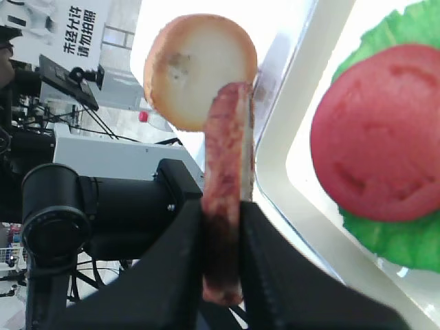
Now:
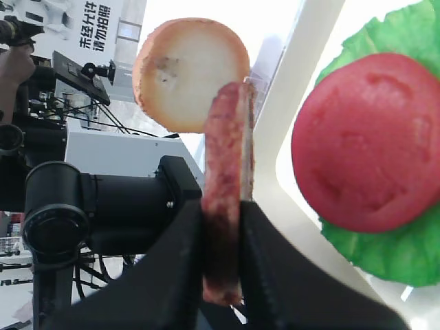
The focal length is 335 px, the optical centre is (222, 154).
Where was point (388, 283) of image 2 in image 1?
[409, 273]
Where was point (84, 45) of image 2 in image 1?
[68, 50]
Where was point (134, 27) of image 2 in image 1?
[119, 33]
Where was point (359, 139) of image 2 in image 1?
[383, 131]
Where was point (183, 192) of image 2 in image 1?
[184, 194]
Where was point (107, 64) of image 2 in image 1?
[95, 69]
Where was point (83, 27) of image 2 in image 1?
[67, 32]
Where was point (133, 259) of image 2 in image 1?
[129, 264]
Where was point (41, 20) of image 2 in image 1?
[24, 25]
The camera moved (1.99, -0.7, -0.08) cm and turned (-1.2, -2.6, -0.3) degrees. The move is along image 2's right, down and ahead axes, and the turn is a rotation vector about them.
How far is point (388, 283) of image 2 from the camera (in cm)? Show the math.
Same point in image 1: (409, 273)
Lens distortion: small
Without the rotation = (409, 273) rotated by (1.2, 2.6, 0.3) degrees = (427, 269)
Shift in x = 427 − 388 = 39 px
Pixels from centre = 427 − 222 = 205 px
Depth = (focal length × move right − pixels from centre × move ahead) ÷ shift = (335 × 1.99 − 205 × (-0.08)) ÷ 39 = (666.65 − (-16.4)) ÷ 39 = 683.05 ÷ 39 = 17.5 cm
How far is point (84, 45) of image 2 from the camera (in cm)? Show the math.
Same point in image 1: (68, 50)
Lens distortion: small
Without the rotation = (68, 50) rotated by (1.2, 2.6, 0.3) degrees = (86, 44)
Shift in x = 86 − 84 = 2 px, too small to triangulate
Estimated depth ≈ 270.5 cm
